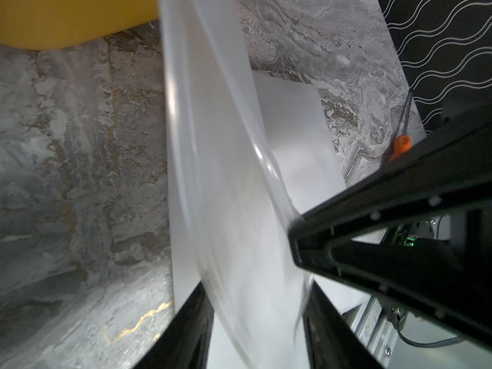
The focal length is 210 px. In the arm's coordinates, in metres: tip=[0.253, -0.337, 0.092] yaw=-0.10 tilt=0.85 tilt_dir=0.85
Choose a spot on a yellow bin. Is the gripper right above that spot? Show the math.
Yellow bin: pixel (33, 25)
Spot straight below the gripper: (202, 261)
Error right in the picture ≈ -0.101 m
Error up in the picture ≈ 0.119 m
Picture right, in the arm's axes = (cos(yaw), sin(yaw)) = (cos(-0.10), sin(-0.10)) = (0.995, -0.100)
Picture up, in the arm's axes = (-sin(yaw), cos(yaw)) = (0.100, 0.995)
Move = error right × picture right + error up × picture up = -0.101 × (0.995, -0.100) + 0.119 × (0.100, 0.995) = (-0.089, 0.129) m
Target = tip + move = (0.253, -0.337) + (-0.089, 0.129) = (0.164, -0.208) m
Distance to move = √((-0.089)² + 0.129²) = 0.157 m
Lined up (within 0.02 m)? 0.157 ≥ 0.02, so no
